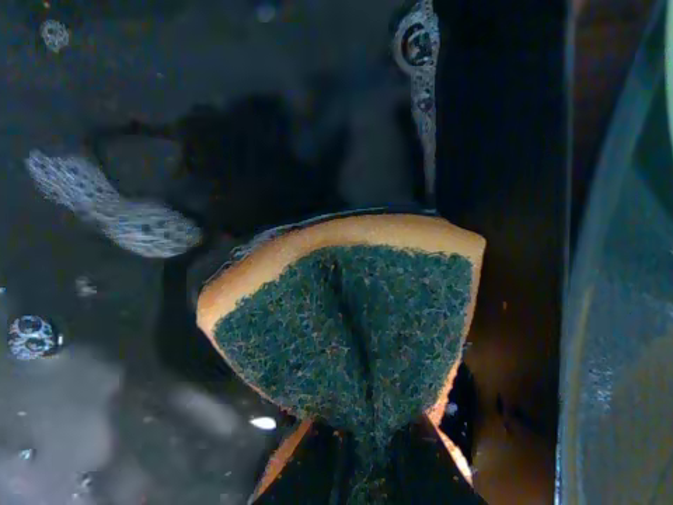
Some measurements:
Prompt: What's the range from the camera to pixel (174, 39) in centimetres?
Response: 9.0

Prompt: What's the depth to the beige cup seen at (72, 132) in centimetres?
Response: Not in this picture.

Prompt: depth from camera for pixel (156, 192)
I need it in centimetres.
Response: 9.6

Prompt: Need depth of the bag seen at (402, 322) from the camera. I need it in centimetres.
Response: Not in frame.

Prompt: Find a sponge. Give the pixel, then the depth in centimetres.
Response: (344, 330), 8.2 cm

